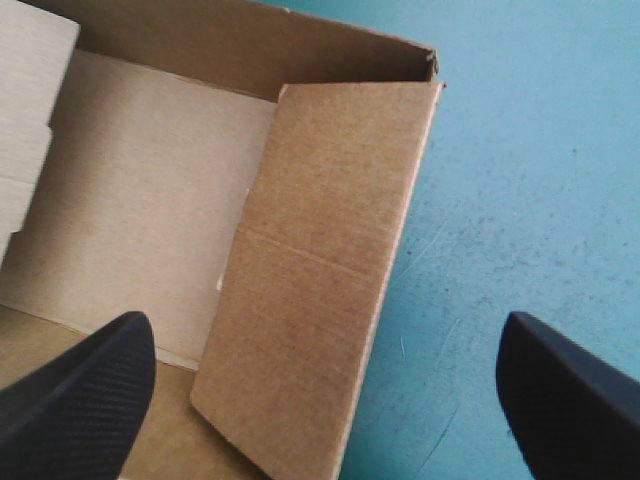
Identify whether the box at pixel <223, 192> is left or right of the gripper in the image. From what I can see, left.
How much more must the gripper move forward for its fingers to be level with the box at pixel <223, 192>? 18 centimeters or so.
